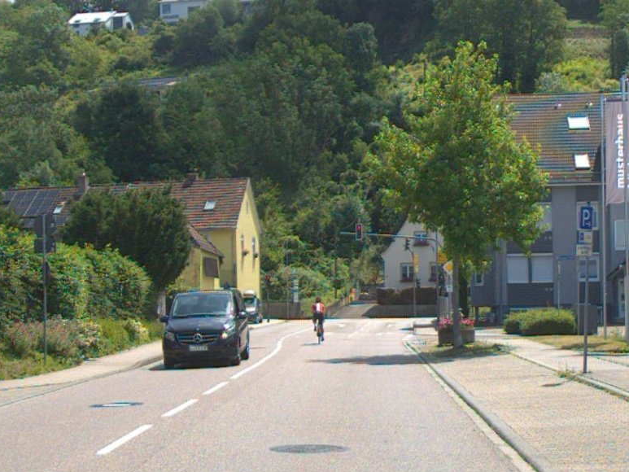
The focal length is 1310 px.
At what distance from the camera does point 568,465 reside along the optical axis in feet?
39.7

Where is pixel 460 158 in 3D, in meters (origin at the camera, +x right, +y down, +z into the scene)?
(3.98, -2.02, 35.88)

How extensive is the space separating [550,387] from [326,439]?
8.22 meters

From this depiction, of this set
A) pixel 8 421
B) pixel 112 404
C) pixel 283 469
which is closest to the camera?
pixel 283 469

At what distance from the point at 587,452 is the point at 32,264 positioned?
24.3m

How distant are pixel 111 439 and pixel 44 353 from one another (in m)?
18.5

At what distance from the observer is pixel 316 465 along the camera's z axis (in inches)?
490

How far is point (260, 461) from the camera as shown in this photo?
12.6 metres

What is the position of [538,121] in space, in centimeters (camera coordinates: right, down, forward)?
(1278, -621, 7476)

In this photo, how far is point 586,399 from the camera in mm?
18947

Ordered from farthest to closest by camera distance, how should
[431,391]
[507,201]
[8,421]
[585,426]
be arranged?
1. [507,201]
2. [431,391]
3. [8,421]
4. [585,426]

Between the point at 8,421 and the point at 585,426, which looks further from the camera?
the point at 8,421

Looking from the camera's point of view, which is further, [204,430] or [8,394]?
[8,394]

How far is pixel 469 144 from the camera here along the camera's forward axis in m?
36.2

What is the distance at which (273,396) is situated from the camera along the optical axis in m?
21.2

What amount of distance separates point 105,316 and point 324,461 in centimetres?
3427

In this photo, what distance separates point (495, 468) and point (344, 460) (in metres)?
1.51

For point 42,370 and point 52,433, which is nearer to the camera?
point 52,433

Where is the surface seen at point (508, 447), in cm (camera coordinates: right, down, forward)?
(210, 218, 1408)

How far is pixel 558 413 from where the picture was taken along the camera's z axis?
17363 millimetres

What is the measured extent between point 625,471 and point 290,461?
3.22 metres

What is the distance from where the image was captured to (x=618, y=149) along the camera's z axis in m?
38.7

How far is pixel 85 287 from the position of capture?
38859 millimetres
